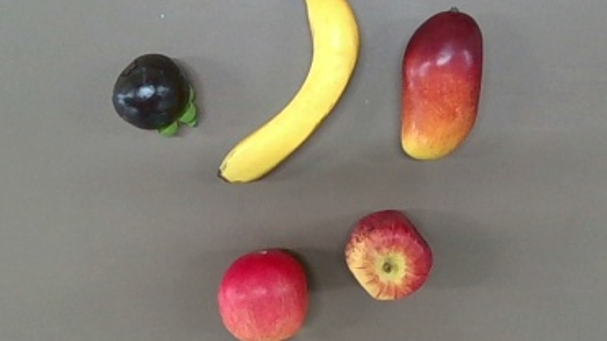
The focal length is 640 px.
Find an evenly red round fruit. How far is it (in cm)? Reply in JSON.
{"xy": [264, 297], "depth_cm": 51.9}
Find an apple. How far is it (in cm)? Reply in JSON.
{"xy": [387, 253], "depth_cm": 50.9}
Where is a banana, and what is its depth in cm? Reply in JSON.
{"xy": [271, 145], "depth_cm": 52.4}
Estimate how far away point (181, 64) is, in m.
0.55
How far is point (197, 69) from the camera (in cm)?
54.8
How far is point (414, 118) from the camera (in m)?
0.50
